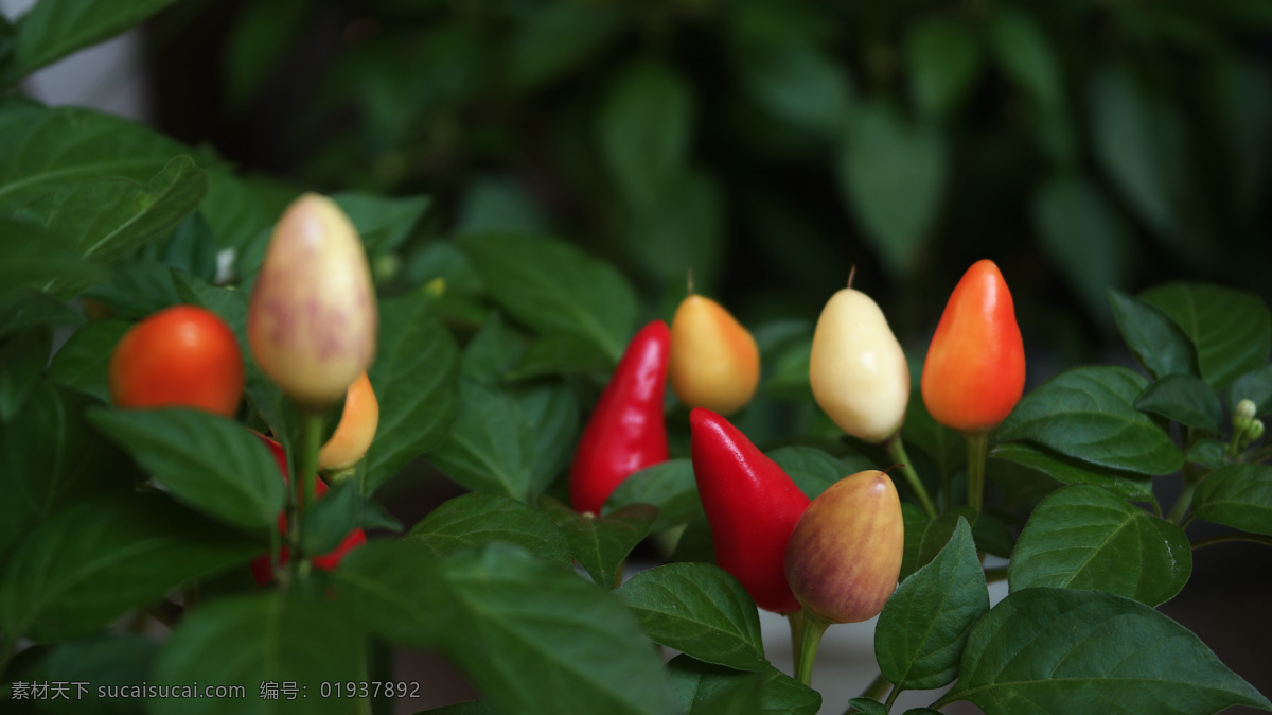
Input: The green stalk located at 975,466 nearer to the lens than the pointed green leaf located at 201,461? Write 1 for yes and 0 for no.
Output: 0
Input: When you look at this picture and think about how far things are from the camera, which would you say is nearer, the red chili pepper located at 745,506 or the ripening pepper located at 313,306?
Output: The ripening pepper
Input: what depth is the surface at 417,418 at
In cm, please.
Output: 20.2 cm
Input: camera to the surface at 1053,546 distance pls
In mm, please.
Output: 186 mm
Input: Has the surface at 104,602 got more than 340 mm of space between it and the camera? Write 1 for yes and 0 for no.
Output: 0
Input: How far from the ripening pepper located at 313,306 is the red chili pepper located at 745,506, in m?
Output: 0.075 m
